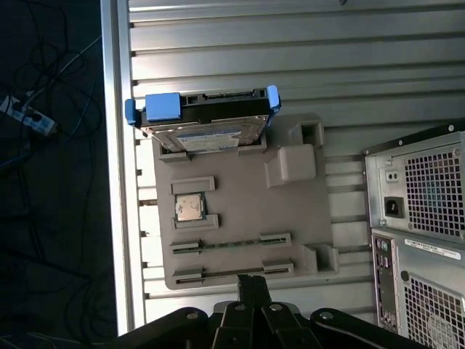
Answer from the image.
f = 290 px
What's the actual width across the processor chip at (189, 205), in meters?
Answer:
0.036 m
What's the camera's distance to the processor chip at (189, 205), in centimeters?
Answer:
35.6 cm
